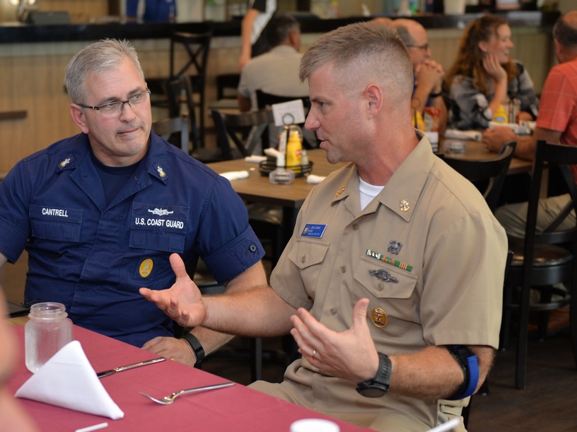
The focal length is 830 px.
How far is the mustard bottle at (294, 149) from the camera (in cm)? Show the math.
Endpoints: (293, 126), (293, 167)
True size ≈ 17.8 cm
Apparent size = 167 − 126 = 41 px
Distance from the camera = focal length × true size / apparent size = 830 × 17.8 / 41 = 360.3 cm
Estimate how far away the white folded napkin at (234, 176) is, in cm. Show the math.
Endpoints: (220, 175), (248, 171)
True size ≈ 12.3 cm
Apparent size = √((248 − 220)² + (175 − 171)²) = 28 px
Distance from the camera = focal length × true size / apparent size = 830 × 12.3 / 28 = 364.6 cm
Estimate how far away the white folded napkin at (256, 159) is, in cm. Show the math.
Endpoints: (244, 158), (266, 160)
True size ≈ 10.4 cm
Apparent size = √((266 − 244)² + (160 − 158)²) = 22 px
Distance from the camera = focal length × true size / apparent size = 830 × 10.4 / 22 = 392.4 cm
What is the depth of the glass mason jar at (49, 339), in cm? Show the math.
Endpoints: (36, 303), (36, 372)
True size ≈ 13.7 cm
Apparent size = 372 − 303 = 69 px
Distance from the camera = focal length × true size / apparent size = 830 × 13.7 / 69 = 164.8 cm
